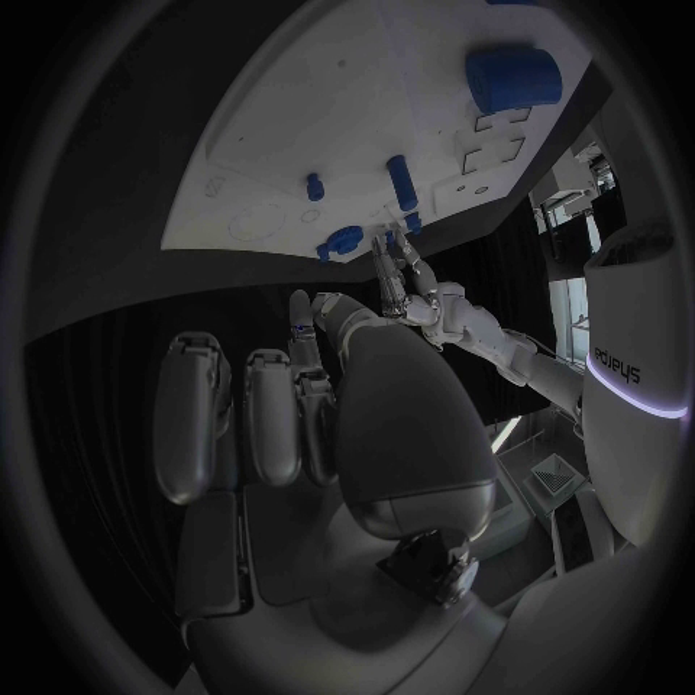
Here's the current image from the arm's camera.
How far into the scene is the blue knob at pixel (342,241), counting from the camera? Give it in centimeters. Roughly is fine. 28
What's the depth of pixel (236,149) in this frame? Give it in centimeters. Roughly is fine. 8
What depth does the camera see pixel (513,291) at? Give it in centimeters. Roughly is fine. 106
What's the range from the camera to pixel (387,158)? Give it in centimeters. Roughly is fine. 13
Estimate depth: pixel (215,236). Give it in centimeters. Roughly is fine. 16
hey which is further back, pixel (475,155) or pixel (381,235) pixel (381,235)
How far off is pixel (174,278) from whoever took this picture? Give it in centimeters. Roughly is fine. 19
